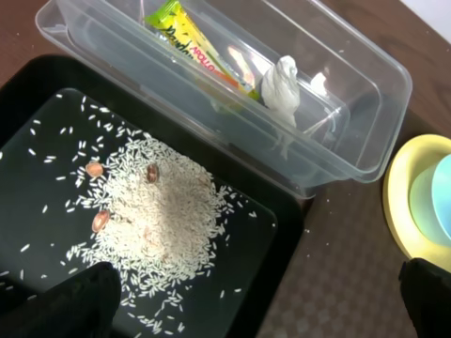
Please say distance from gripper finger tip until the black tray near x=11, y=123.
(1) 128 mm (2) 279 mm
(2) 279 mm

